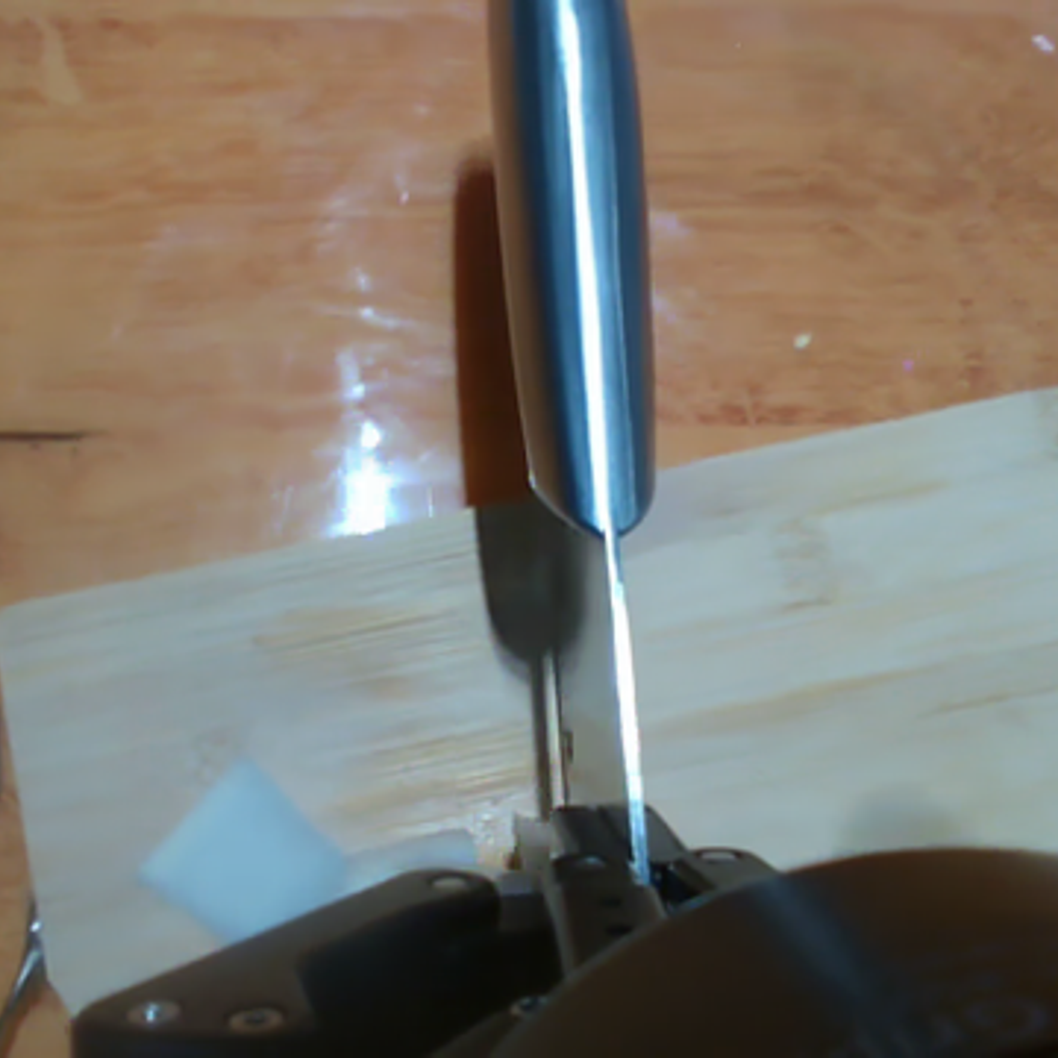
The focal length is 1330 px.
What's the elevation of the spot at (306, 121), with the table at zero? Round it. ~0.00 metres
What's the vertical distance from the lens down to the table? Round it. ~0.30 metres
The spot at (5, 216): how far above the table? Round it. ~0.00 metres
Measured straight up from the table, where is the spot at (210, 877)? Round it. ~0.02 metres
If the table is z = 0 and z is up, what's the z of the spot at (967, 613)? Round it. ~0.02 metres
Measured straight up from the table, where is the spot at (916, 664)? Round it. ~0.02 metres
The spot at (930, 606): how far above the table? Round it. ~0.02 metres
